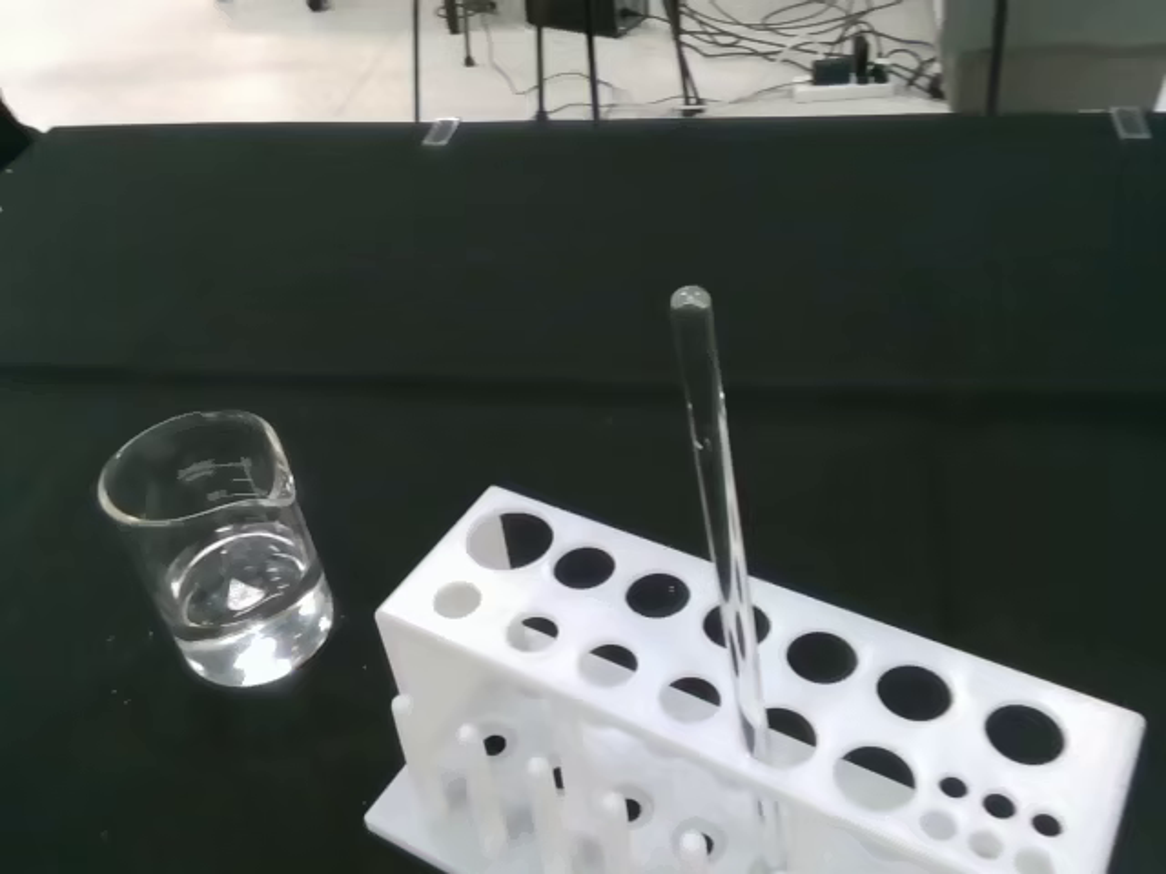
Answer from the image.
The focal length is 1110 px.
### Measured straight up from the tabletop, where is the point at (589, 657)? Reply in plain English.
The point at (589, 657) is 8.6 centimetres above the tabletop.

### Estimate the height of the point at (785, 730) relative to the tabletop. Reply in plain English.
Relative to the tabletop, the height of the point at (785, 730) is 8.4 centimetres.

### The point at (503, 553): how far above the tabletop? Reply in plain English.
Measured up from the tabletop, the point at (503, 553) is at 7.2 centimetres.

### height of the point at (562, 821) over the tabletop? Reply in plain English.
Measured up from the tabletop, the point at (562, 821) is at 3.4 centimetres.

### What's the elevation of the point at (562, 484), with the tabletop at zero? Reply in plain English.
Measured up from the tabletop, the point at (562, 484) is at 0.0 centimetres.

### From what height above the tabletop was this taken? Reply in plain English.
The lens's height over the tabletop is 36.6 centimetres.

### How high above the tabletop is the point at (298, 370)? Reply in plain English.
Measured up from the tabletop, the point at (298, 370) is at 0.0 centimetres.

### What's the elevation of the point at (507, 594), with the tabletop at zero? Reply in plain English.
Relative to the tabletop, the height of the point at (507, 594) is 8.8 centimetres.

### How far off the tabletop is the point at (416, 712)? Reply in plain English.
Relative to the tabletop, the height of the point at (416, 712) is 4.8 centimetres.

